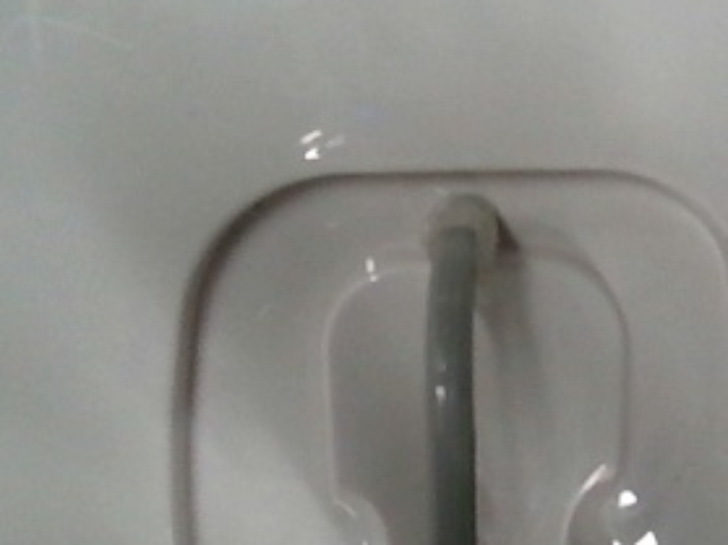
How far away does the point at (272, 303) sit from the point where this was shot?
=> 7.3 inches
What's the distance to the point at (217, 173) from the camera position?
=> 7.1 inches
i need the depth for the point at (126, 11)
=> 7.1 inches
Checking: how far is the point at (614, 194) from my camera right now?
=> 6.8 inches
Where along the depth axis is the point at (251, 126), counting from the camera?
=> 7.1 inches
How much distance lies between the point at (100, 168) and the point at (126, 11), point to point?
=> 1.1 inches
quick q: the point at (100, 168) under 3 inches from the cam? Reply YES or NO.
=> NO
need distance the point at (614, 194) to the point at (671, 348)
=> 1.2 inches
